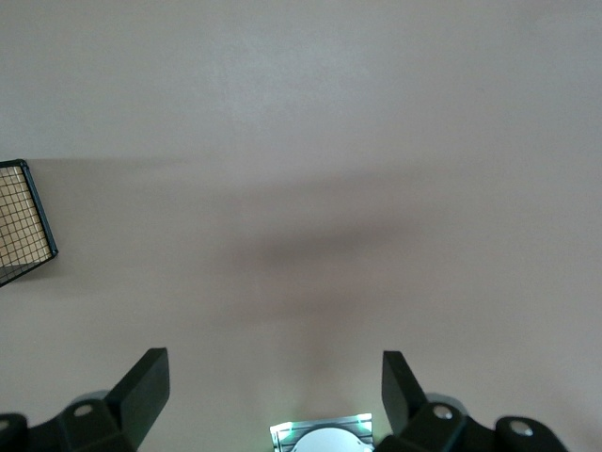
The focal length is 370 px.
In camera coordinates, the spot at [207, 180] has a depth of 56.3 centimeters.
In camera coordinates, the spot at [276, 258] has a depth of 60.2 centimeters.
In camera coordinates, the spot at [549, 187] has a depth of 57.8 centimeters.
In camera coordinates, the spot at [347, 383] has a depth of 67.7 centimeters.
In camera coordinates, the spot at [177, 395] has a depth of 67.6 centimeters.
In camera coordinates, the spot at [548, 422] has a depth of 71.3 centimeters.
